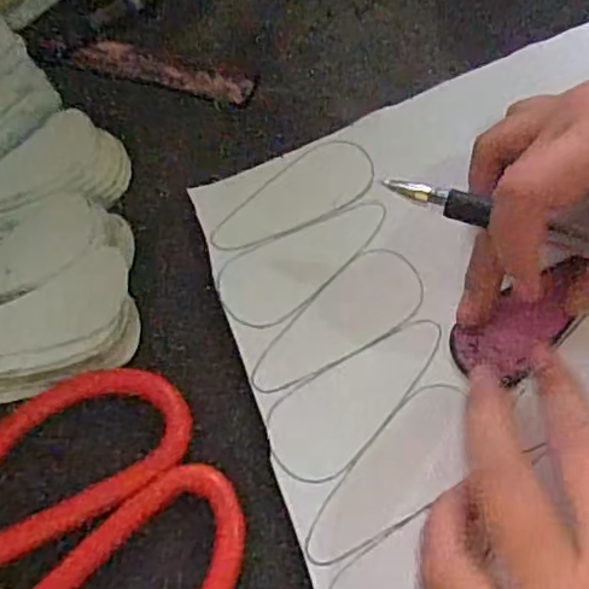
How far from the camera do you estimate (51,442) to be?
266 millimetres

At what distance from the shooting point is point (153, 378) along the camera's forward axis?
26.8cm

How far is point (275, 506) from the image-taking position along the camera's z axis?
0.246 m

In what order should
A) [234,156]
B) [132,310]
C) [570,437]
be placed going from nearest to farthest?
1. [570,437]
2. [132,310]
3. [234,156]

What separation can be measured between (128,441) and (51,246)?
0.083 metres

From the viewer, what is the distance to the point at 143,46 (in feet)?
1.098

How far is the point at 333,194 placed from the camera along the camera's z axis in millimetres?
287

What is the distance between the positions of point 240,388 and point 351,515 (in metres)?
0.058

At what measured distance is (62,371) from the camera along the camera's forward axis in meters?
0.274

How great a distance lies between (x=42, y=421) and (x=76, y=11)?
196 millimetres

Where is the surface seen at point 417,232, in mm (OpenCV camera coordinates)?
(49, -25, 271)

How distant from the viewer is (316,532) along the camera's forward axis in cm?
24.0

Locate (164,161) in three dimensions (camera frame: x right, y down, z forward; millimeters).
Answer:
(-55, -58, 305)

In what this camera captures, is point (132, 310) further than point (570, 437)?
Yes

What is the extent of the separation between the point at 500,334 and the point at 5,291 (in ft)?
0.613

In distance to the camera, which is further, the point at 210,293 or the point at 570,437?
the point at 210,293

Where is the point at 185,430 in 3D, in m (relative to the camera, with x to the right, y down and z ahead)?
(-0.036, 0.044, 0.259)

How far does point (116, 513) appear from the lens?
0.252 meters

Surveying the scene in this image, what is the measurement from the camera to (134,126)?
312mm

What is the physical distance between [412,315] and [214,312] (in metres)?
0.074

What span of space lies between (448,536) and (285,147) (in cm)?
16.9

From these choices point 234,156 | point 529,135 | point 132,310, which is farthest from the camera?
point 234,156

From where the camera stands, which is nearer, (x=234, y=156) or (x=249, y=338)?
(x=249, y=338)
